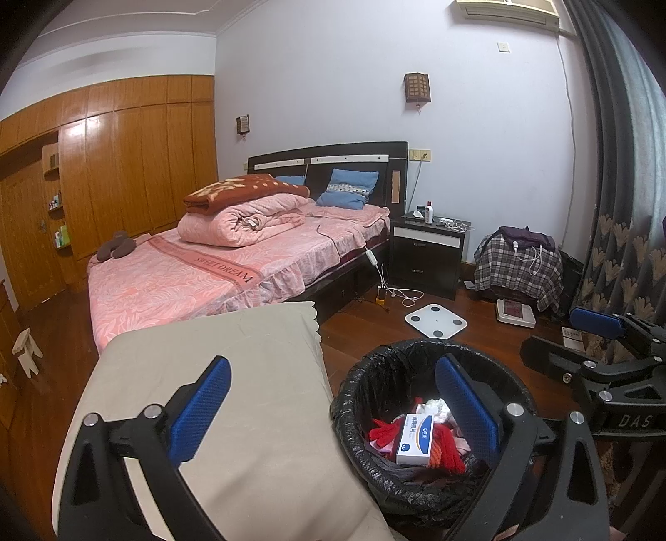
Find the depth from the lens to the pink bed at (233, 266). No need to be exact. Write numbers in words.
one hundred seven centimetres
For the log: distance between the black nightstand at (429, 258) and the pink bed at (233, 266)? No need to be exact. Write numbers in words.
one hundred seventeen centimetres
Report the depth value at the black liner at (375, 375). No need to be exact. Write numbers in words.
forty-two centimetres
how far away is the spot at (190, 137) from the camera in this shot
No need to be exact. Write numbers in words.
two hundred sixty-five centimetres
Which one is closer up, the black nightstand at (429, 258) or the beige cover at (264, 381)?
the beige cover
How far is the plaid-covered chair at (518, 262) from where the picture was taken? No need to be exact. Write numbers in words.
one hundred twenty-eight centimetres
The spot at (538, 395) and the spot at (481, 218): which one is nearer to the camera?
the spot at (538, 395)
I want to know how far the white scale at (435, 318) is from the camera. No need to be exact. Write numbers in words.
one hundred thirty-seven centimetres
